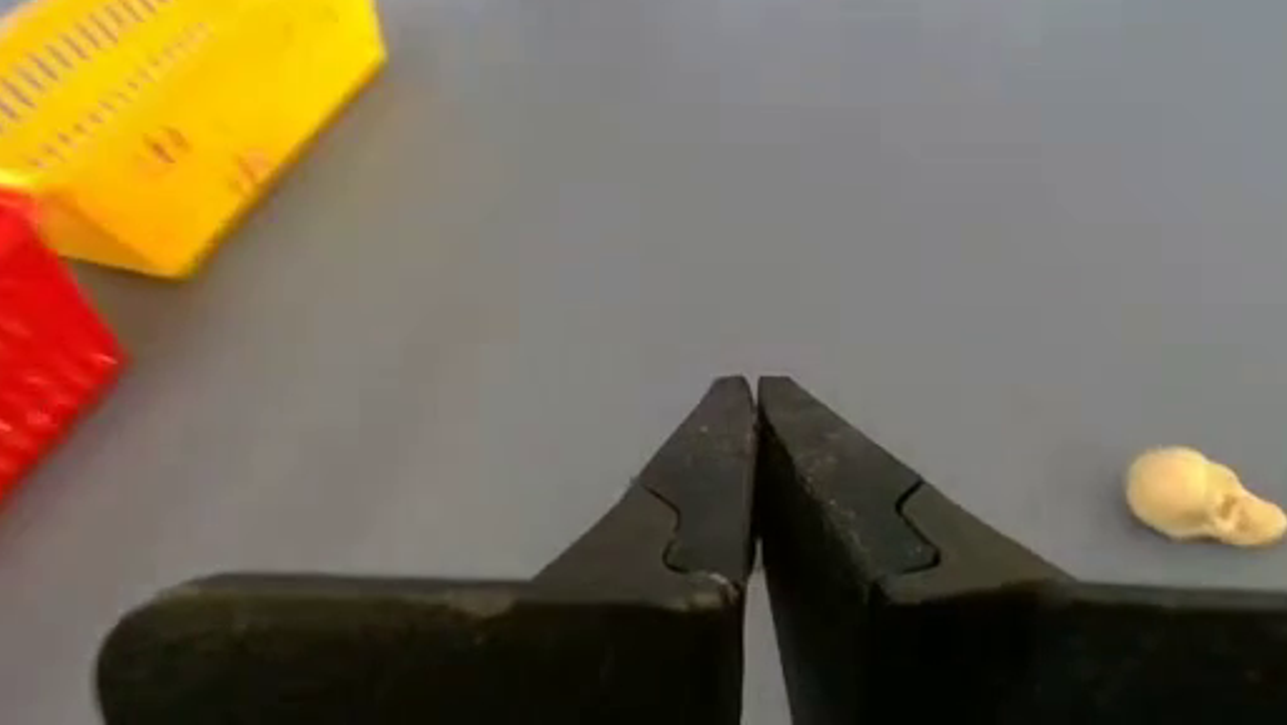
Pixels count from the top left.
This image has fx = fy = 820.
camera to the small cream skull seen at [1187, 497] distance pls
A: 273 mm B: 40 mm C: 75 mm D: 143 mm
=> D
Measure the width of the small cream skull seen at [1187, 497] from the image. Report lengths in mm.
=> 14 mm.
